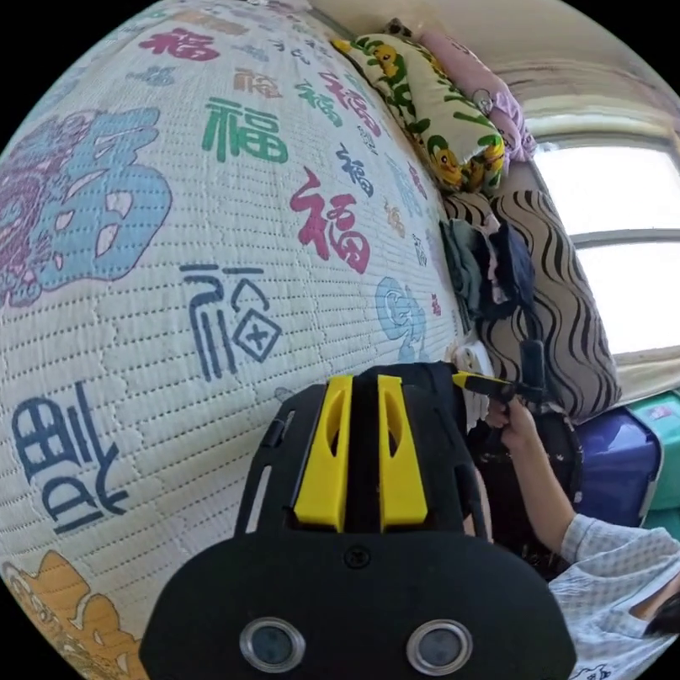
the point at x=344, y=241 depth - 13.3 inches.
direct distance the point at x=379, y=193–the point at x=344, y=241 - 9.6 inches.
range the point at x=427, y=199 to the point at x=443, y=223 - 5.8 inches.
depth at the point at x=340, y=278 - 12.3 inches.
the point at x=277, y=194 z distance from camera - 10.1 inches.
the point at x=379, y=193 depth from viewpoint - 18.8 inches.
